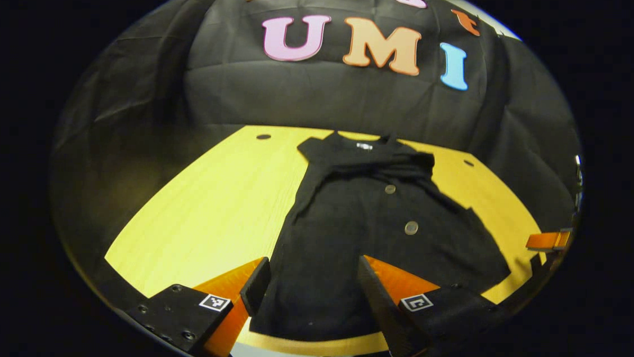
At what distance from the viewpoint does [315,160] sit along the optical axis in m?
0.370

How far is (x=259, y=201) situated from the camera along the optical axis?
0.286 m

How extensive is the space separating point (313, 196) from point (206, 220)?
182 millimetres

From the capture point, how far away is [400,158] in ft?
1.093

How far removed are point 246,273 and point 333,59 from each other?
80.4cm

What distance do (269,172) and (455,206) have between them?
38.4 centimetres

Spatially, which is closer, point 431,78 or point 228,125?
point 431,78

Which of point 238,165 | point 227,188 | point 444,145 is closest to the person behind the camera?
point 227,188

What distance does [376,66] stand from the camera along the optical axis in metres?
0.582

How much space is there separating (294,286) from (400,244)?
0.148 metres

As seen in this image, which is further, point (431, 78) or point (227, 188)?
point (431, 78)

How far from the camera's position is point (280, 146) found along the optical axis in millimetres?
486

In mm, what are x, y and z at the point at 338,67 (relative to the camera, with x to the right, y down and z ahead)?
(92, -521, 602)

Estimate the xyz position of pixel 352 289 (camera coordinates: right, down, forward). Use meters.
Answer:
(0.038, 0.135, 0.155)

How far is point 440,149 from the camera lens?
0.570 metres

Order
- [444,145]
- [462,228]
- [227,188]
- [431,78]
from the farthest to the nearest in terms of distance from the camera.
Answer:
[444,145]
[431,78]
[227,188]
[462,228]

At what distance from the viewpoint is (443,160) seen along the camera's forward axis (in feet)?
1.564

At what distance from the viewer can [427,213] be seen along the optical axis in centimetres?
25.4

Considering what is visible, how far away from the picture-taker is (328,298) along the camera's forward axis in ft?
0.481

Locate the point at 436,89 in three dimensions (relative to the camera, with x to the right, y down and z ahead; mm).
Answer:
(559, -467, 592)

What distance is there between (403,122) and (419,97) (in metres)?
0.168

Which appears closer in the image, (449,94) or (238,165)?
(238,165)

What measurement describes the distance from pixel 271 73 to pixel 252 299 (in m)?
0.821
